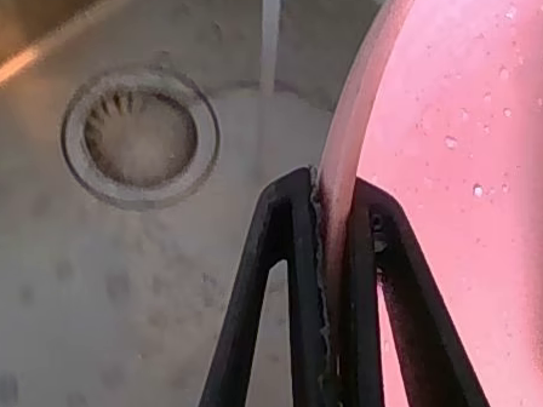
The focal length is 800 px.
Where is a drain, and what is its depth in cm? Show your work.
Position in the image: (139, 125)
Edges: (62, 137), (217, 137)
Size in pixels = 217 − 62 = 155 px
Real size ≈ 11.9 cm
Depth = focal length × real size / size in pixels = 800 × 11.9 / 155 = 61.4 cm
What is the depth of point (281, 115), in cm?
63.3
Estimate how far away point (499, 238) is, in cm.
17.8
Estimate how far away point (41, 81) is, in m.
0.62
